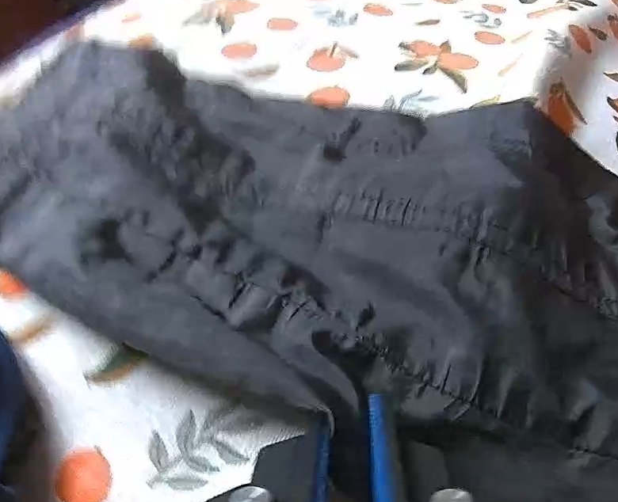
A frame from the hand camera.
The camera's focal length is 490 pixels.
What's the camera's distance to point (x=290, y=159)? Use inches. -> 7.5 in.
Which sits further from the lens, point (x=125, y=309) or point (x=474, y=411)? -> Point (x=125, y=309).
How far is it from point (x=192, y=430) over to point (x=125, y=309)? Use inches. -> 1.7 in.
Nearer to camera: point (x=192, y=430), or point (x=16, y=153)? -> Point (x=192, y=430).
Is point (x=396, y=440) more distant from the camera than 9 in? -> No.
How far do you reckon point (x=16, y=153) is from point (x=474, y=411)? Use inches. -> 8.3 in.
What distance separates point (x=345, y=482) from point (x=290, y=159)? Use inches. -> 4.8 in.
